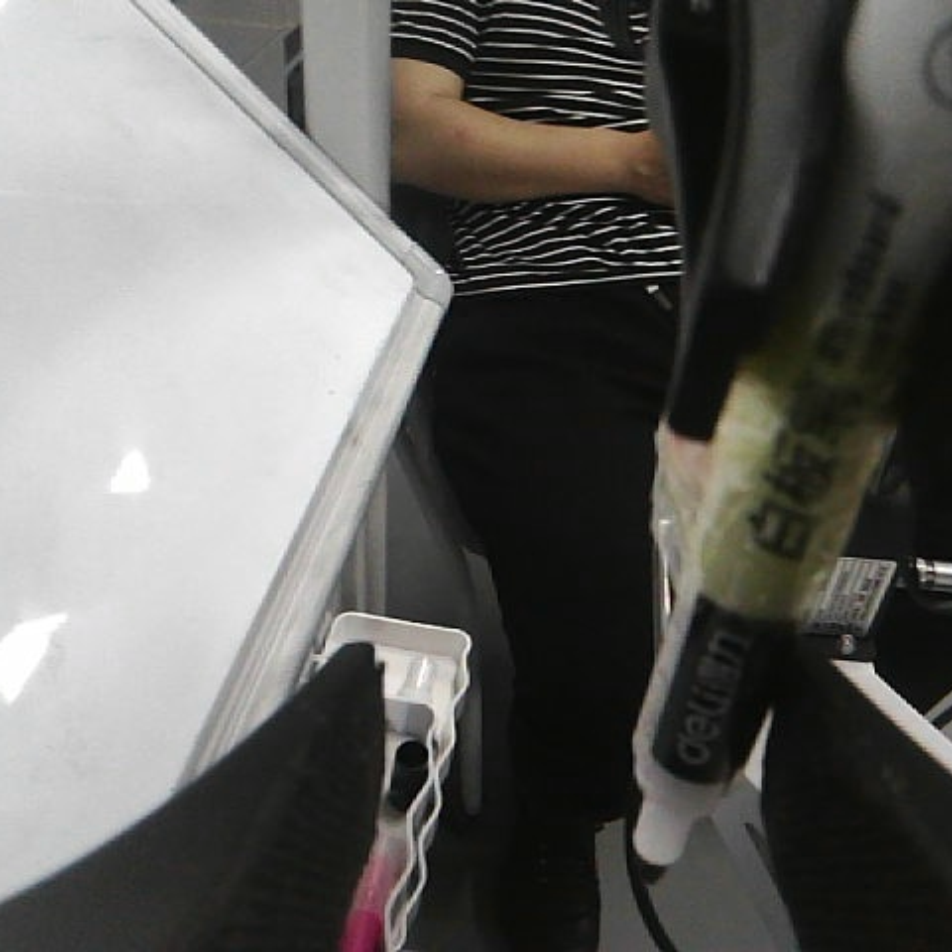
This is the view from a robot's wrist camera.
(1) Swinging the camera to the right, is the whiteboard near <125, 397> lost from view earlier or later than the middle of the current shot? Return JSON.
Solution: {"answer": "earlier"}
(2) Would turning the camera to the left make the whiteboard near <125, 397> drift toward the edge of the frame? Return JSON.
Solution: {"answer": "no"}
